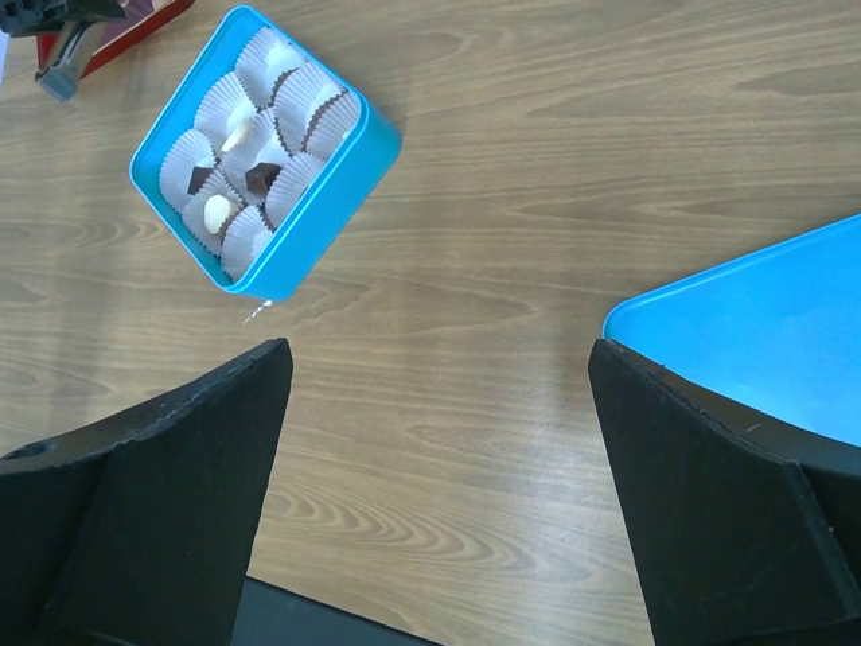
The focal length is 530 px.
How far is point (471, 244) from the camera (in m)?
0.404
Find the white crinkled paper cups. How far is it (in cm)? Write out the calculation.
Pixel: (236, 242)
Endpoints: (223, 268), (261, 218)
Size in the image = √((261 − 223)² + (268 − 218)²) = 63 px
True size ≈ 5.6 cm
Distance = focal length × true size ÷ size in the image = 530 × 5.6 ÷ 63 = 47.1 cm
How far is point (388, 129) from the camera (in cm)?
42.6
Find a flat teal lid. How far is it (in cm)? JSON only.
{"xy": [754, 338], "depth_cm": 31.7}
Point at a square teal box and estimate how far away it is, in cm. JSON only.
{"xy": [324, 202], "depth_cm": 41.3}
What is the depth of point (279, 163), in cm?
46.3
